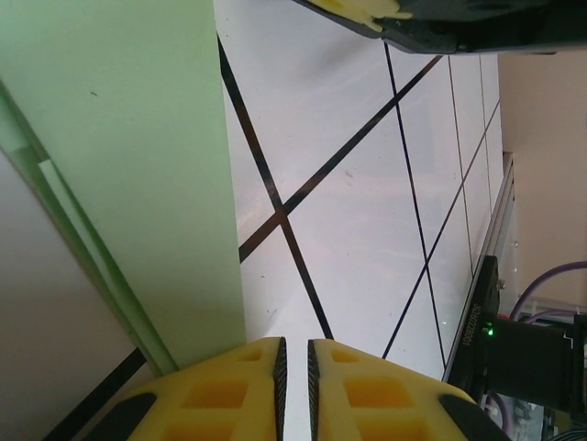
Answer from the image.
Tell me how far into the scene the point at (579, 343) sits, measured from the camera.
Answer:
around 27.1 cm
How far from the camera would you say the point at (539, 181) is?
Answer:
around 51.3 cm
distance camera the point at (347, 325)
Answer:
around 14.2 cm
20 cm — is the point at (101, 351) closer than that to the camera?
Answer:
yes
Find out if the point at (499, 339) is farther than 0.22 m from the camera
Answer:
yes
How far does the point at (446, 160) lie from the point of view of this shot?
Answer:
around 24.2 cm
